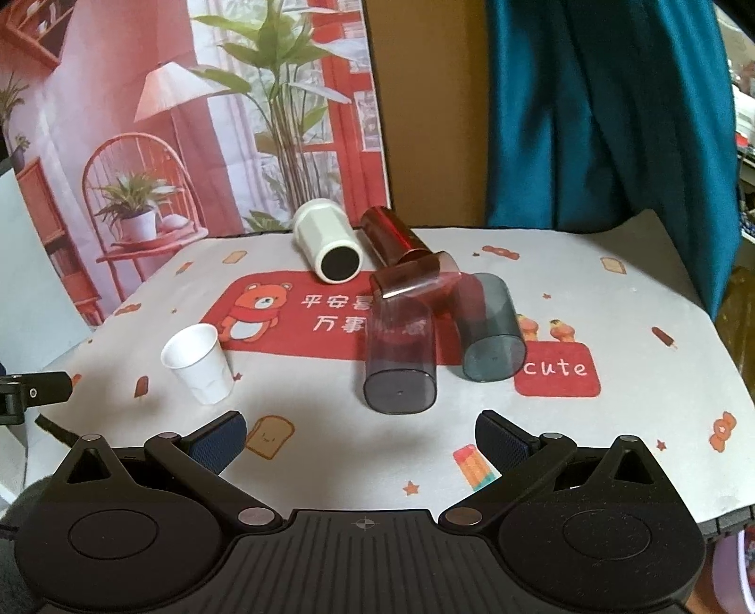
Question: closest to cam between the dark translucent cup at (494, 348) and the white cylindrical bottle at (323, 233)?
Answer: the dark translucent cup

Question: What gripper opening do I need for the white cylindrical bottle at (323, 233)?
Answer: 7.4 cm

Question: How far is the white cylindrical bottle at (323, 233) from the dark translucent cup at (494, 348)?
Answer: 28.0 cm

